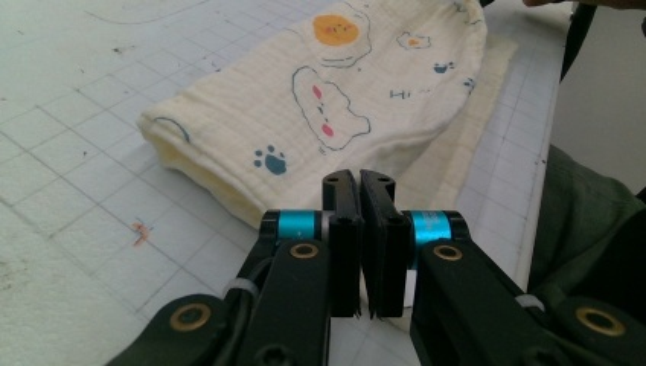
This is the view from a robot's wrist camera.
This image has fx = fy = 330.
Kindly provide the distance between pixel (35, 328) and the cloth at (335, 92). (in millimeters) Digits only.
172
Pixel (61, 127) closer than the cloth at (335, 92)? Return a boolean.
True
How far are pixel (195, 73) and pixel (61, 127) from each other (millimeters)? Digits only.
78
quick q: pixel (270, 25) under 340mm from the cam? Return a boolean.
True
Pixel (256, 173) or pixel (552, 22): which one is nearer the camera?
pixel (256, 173)
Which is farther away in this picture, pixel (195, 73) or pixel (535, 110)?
pixel (535, 110)
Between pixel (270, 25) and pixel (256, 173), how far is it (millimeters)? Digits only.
180
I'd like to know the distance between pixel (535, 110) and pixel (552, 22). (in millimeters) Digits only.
224
